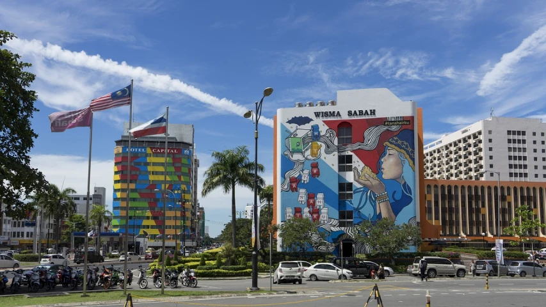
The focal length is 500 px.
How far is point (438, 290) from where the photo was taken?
29656 mm

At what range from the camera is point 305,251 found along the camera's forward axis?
5988cm

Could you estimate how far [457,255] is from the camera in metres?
60.7

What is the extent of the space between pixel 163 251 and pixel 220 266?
21.3m

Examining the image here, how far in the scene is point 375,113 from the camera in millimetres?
67938

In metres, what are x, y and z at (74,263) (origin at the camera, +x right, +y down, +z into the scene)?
(-27.36, 15.22, 68.94)

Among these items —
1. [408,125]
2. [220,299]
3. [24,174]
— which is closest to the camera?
[220,299]

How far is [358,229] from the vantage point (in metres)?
61.3

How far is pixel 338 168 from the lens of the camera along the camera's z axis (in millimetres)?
68625

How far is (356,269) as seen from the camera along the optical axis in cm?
4259

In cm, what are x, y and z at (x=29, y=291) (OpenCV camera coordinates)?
(-1422, 806, 2923)

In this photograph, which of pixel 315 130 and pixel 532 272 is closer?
pixel 532 272

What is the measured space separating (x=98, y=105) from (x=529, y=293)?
25376 mm

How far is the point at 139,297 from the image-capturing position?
24.3m

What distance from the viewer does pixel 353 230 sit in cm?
6244

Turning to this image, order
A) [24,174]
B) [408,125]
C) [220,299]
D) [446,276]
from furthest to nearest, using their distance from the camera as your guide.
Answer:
[408,125], [446,276], [24,174], [220,299]

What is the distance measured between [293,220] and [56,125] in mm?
37825

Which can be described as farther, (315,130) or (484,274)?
(315,130)

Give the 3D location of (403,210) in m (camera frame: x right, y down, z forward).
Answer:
(17.17, 7.45, 65.75)

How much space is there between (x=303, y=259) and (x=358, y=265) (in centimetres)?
1533

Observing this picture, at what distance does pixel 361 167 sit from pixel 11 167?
47189mm

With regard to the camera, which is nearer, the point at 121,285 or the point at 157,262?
the point at 121,285

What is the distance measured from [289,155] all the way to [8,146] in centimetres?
4161
